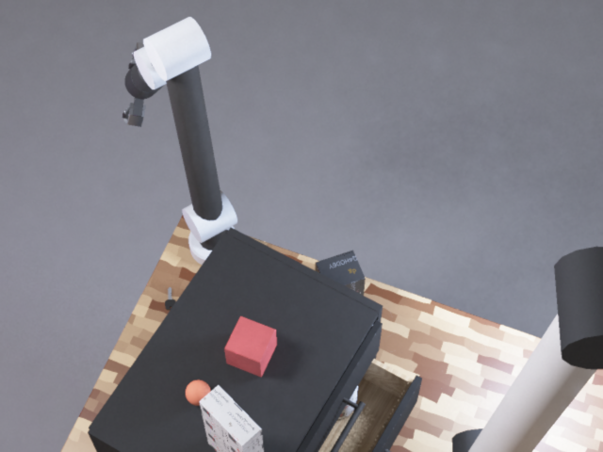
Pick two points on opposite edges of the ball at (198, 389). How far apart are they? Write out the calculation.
Real size: about 3.6 cm
Edge pixels: (189, 400), (204, 382)
Apparent size = sqrt((204 - 189)^2 + (400 - 382)^2) = 23 px
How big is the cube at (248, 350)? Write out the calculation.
Real size: about 7.5 cm
Edge pixels: (241, 368), (259, 324)
Apparent size = sqrt((259 - 241)^2 + (368 - 324)^2) = 48 px
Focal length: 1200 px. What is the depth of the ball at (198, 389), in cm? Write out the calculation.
Depth = focal length * real size / apparent size = 1200 * 3.6 / 23 = 187.8 cm
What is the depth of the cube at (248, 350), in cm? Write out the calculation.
Depth = focal length * real size / apparent size = 1200 * 7.5 / 48 = 187.5 cm
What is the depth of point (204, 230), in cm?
217.2
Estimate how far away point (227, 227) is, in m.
2.205
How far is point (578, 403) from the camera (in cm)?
215.4
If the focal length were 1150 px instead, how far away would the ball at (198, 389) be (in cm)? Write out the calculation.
Depth = focal length * real size / apparent size = 1150 * 3.6 / 23 = 180.0 cm
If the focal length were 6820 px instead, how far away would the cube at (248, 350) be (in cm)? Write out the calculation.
Depth = focal length * real size / apparent size = 6820 * 7.5 / 48 = 1065.6 cm
